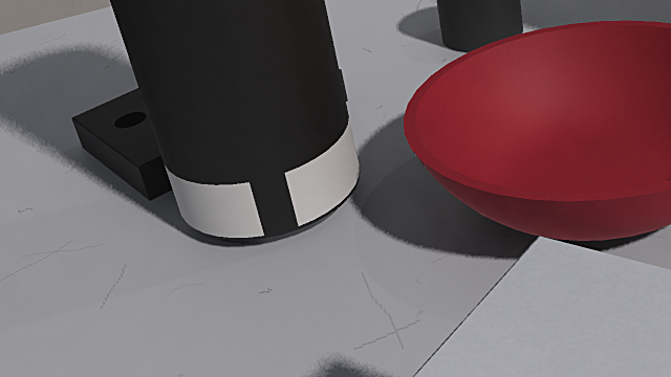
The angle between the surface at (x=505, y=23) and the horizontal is 90°.
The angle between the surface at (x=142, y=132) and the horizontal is 0°.
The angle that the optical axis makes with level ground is 31°.
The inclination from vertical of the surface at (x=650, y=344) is 90°.
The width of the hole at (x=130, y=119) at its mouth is 0.011 m.
